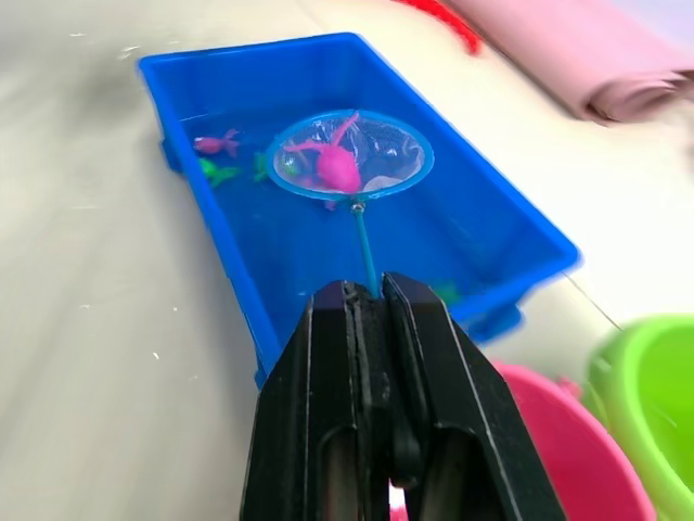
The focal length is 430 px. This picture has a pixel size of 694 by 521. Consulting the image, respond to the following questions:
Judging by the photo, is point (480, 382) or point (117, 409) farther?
point (117, 409)

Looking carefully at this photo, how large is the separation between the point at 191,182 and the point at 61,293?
13.2 cm

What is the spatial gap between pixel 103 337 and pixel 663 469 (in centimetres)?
31.0

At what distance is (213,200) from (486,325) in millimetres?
183

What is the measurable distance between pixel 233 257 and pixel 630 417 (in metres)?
0.199

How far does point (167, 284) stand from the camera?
306 millimetres

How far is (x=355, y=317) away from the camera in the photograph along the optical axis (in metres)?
0.073

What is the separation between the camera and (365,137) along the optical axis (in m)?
0.210

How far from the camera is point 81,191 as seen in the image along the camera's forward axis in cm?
35.5

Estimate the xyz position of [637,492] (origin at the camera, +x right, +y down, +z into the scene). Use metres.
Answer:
(0.114, 0.093, 0.166)

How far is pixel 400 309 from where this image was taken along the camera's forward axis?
0.237ft

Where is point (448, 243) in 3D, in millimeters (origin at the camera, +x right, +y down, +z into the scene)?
(77, -10, 323)

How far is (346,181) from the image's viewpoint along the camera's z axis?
0.623 feet

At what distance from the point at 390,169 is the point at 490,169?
0.396 feet

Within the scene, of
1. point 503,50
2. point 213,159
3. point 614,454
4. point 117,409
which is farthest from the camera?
point 503,50

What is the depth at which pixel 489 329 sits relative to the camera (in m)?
0.271

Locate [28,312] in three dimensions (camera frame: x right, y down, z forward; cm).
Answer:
(-21.2, 3.7, 28.1)

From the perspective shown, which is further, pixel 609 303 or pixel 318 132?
pixel 609 303

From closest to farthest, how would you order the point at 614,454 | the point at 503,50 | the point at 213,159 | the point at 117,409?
1. the point at 614,454
2. the point at 117,409
3. the point at 213,159
4. the point at 503,50

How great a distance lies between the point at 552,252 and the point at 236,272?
185mm

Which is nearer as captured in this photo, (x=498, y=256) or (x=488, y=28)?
(x=498, y=256)

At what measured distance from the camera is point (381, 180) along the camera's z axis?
192mm

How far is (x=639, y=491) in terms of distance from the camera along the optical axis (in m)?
0.166
